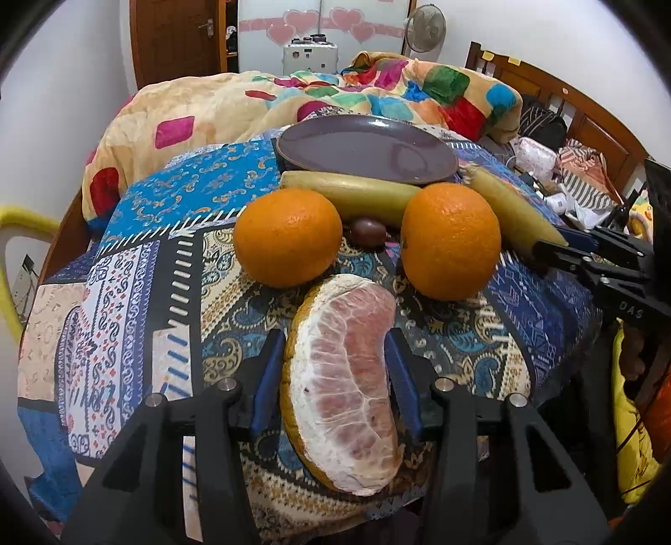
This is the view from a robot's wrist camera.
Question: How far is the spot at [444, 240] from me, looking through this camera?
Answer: 110 mm

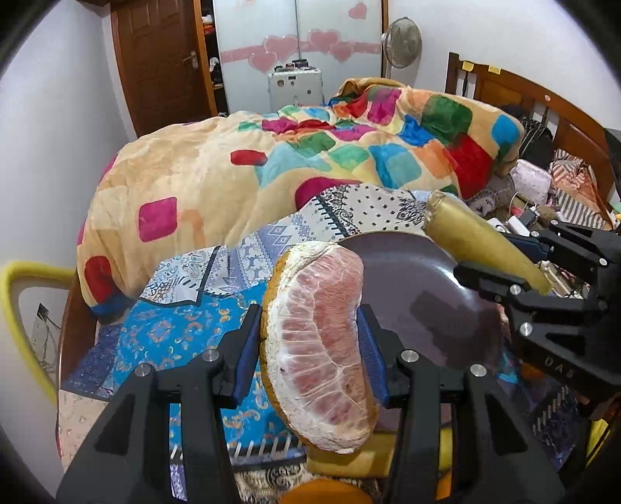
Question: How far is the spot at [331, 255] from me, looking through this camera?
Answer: 126 mm

